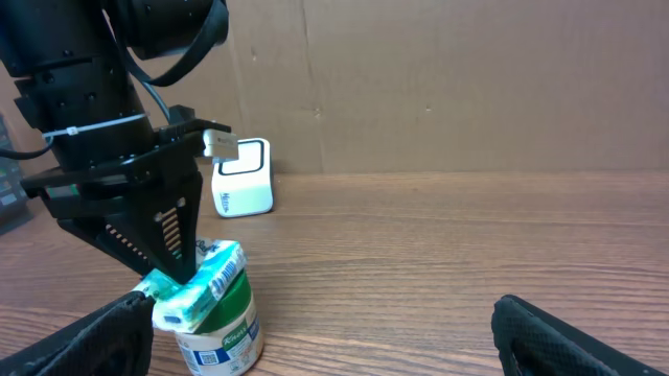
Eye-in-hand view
The pale green packet at (186, 302) lies at roughly 9 in from the camera.
With respect to the gripper tips, the lateral displacement of the pale green packet at (186, 302) is 4 in left.
